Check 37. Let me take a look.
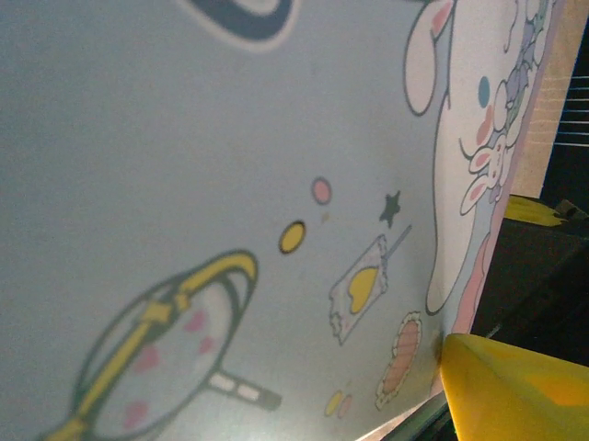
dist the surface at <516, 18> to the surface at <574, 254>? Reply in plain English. From the surface at <516, 18> to the surface at <574, 254> it is 9.0cm.
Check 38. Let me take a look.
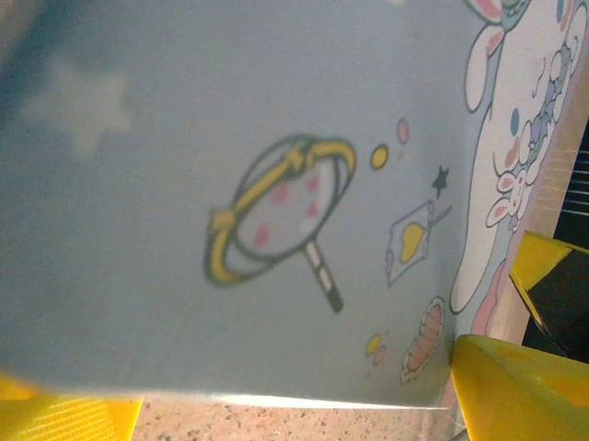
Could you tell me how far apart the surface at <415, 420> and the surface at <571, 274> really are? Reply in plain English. From the surface at <415, 420> to the surface at <571, 274> it is 17.9cm.
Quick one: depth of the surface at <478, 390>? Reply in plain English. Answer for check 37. The camera is separated from the surface at <478, 390> by 7.5cm.
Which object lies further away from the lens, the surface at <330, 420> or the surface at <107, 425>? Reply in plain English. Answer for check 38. Of the surface at <330, 420> and the surface at <107, 425>, the camera is farther from the surface at <330, 420>.
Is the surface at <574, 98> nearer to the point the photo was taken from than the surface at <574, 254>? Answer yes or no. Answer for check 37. No.
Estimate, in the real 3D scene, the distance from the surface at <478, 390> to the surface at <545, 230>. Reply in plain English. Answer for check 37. As the crow flies, the surface at <478, 390> to the surface at <545, 230> is 8.1cm.
